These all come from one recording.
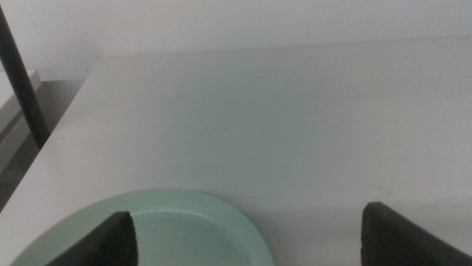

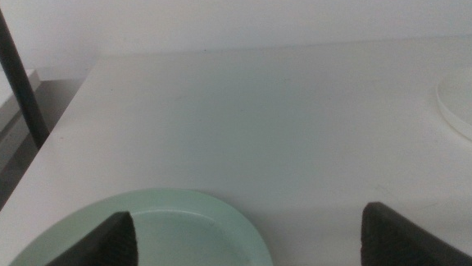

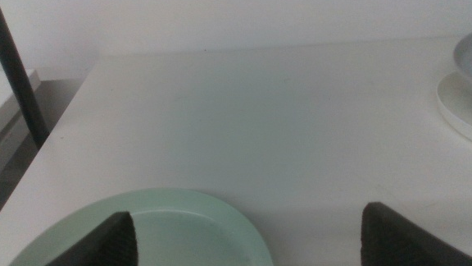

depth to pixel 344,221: 30.0 cm
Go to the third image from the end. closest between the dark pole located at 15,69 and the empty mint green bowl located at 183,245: The empty mint green bowl
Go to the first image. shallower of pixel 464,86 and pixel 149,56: Pixel 464,86
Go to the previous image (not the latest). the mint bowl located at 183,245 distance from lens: 28.5 cm
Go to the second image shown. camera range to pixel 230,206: 30.4 cm
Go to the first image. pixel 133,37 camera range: 60.3 cm
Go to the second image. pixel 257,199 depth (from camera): 32.8 cm
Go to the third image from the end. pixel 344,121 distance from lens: 43.0 cm
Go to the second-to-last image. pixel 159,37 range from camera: 60.4 cm
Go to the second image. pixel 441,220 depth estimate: 29.5 cm
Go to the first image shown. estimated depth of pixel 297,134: 41.3 cm
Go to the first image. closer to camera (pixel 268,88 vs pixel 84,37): Pixel 268,88
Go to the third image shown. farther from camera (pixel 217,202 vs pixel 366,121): Pixel 366,121
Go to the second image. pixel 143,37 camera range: 60.2 cm
